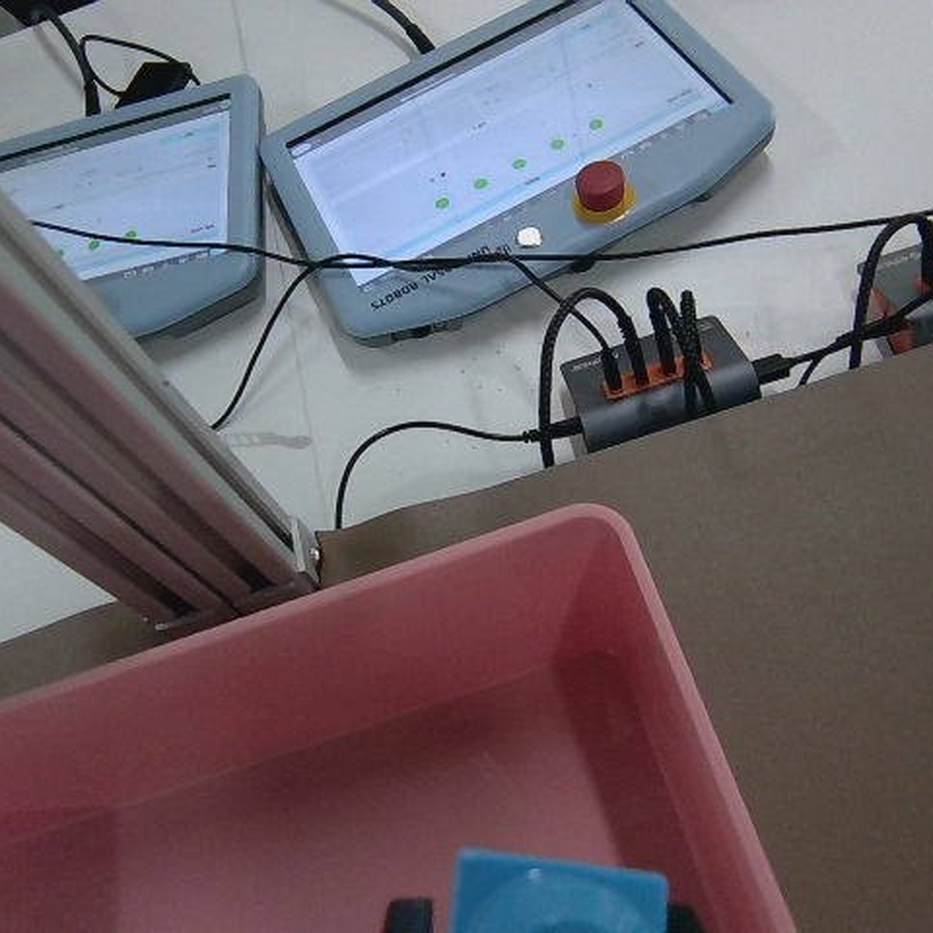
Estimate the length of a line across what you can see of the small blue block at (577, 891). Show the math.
Physical size ≈ 3.2 cm
Endpoints: (455, 891), (667, 891)
Size in pixels = 667 - 455 = 212 px
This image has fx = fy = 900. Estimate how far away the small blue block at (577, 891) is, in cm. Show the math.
Depth = focal length * physical size / size in pixels = 900 * 3.2 / 212 = 13.6 cm
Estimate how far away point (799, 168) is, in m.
0.574
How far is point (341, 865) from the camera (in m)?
0.320
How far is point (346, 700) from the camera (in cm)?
32.0
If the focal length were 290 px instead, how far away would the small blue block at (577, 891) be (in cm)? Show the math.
Depth = focal length * physical size / size in pixels = 290 * 3.2 / 212 = 4.4 cm
